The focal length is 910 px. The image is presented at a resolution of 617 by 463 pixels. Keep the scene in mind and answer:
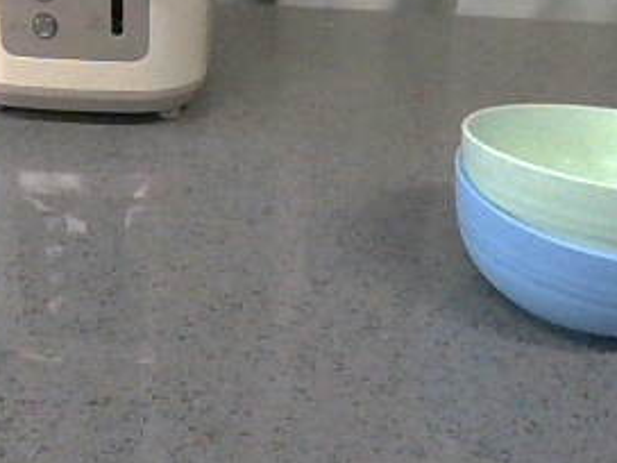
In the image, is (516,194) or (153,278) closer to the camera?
(516,194)

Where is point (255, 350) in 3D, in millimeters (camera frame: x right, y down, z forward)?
(-22, 48, 366)

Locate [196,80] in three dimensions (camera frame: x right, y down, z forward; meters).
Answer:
(-0.069, -0.091, 0.551)

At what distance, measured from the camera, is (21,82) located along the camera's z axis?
51.7 centimetres

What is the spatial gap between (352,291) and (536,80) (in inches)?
13.86

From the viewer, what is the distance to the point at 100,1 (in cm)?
49.6

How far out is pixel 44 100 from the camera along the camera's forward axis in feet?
1.726

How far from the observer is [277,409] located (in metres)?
0.335

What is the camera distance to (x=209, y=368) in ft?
1.154

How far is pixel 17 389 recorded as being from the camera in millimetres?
327

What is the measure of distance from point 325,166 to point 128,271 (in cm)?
15.9

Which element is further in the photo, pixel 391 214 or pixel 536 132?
pixel 391 214

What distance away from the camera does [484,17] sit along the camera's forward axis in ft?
2.723

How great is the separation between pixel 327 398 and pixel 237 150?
22.3 cm

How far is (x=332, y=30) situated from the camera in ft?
2.501

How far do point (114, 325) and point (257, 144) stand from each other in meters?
0.202

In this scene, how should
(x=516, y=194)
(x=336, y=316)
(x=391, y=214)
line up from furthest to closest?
(x=391, y=214), (x=336, y=316), (x=516, y=194)

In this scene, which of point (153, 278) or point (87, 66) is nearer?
point (153, 278)

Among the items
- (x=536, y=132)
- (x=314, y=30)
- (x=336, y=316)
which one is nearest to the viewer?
(x=336, y=316)

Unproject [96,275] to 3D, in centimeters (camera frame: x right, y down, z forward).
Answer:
(-9.6, 2.0, 40.0)

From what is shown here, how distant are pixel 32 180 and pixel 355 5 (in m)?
0.417

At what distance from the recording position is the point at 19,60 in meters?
0.509

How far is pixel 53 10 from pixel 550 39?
45.3 centimetres
